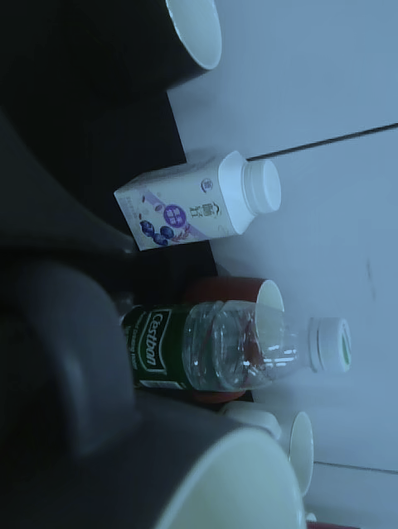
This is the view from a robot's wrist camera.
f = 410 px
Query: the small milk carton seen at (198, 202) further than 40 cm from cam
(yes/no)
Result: no
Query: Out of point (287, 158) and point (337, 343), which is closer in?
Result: point (337, 343)
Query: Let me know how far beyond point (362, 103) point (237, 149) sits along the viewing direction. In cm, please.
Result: 5.7 cm
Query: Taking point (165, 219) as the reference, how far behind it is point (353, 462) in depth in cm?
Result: 20.3 cm
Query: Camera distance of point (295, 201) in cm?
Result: 40.3 cm
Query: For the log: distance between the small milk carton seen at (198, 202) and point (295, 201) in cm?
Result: 13.9 cm
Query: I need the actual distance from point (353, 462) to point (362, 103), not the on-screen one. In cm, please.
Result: 42.7 cm
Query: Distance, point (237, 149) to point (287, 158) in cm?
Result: 5.1 cm
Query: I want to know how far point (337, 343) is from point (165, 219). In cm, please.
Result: 16.0 cm
